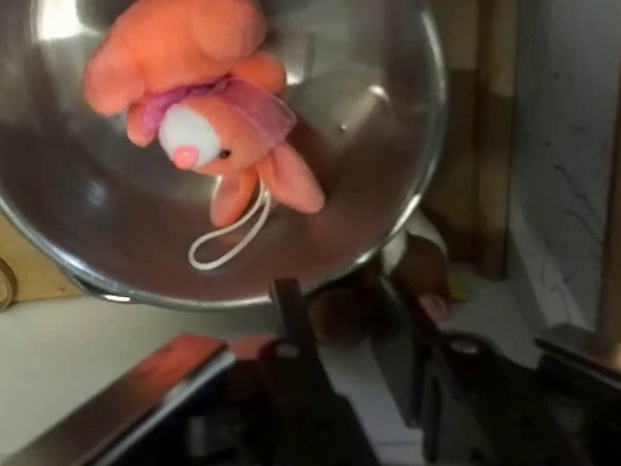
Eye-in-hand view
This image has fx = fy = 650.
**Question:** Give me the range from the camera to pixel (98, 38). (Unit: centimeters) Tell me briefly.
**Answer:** The camera is 18.7 cm from pixel (98, 38).

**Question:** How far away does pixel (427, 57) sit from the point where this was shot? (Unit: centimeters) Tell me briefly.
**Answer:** That's 16.5 cm.

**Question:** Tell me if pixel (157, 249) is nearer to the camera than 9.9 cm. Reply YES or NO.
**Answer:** NO

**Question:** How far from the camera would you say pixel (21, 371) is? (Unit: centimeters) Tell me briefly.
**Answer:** Approximately 22.6 cm.

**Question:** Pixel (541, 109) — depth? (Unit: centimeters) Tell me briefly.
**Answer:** Roughly 17.4 cm from the viewpoint.

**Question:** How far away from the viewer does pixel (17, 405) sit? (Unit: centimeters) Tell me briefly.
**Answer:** Pixel (17, 405) sits about 21.0 cm away.

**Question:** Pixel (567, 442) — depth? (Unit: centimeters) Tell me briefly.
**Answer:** Depth: 9.2 cm.

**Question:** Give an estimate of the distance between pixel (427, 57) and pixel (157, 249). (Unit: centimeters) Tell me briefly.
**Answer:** That's roughly 9.8 cm.

